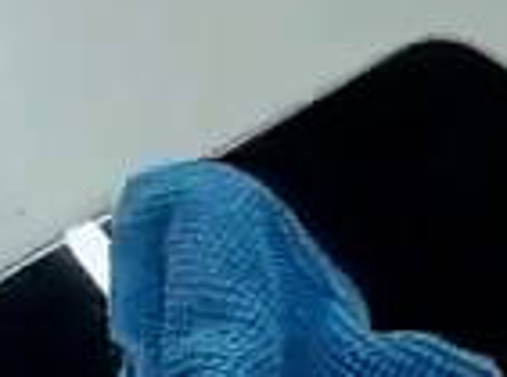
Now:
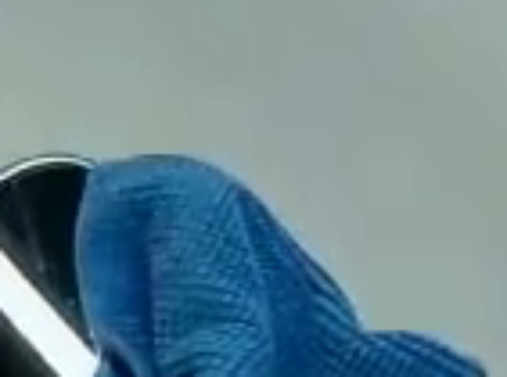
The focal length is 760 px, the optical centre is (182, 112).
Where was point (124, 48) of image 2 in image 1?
out of view
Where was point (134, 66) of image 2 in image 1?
out of view
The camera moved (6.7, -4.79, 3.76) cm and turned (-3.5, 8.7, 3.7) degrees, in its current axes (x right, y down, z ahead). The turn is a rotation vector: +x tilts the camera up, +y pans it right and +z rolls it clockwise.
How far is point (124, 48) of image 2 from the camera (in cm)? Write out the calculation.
Match in image 1: out of view, so can't triangulate
Depth ≈ 20.3 cm
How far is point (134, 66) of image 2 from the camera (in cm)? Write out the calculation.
Match in image 1: out of view, so can't triangulate
Depth ≈ 19.9 cm
